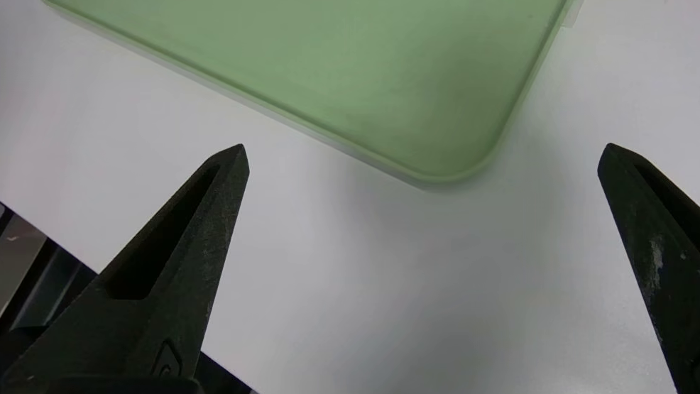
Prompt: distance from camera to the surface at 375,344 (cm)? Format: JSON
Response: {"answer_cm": 24.3}

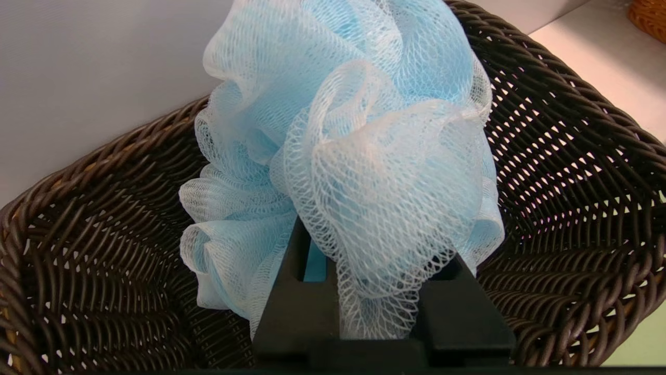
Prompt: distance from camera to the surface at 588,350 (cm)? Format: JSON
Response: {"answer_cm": 13.0}

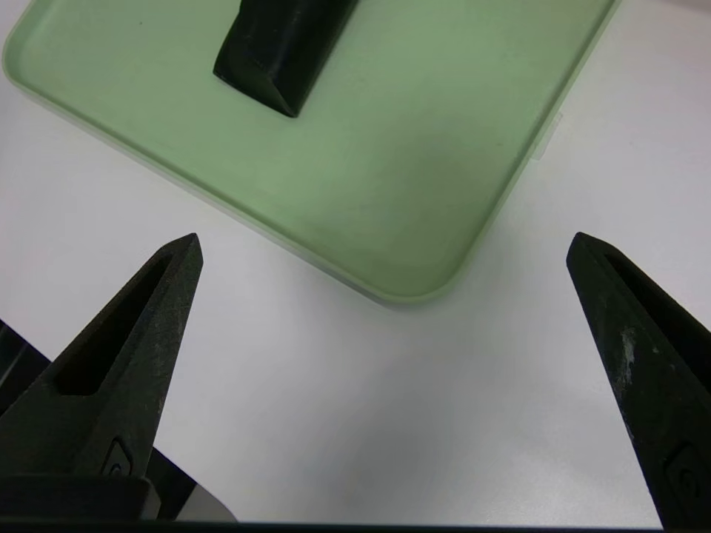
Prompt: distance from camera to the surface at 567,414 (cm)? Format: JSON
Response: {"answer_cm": 23.9}

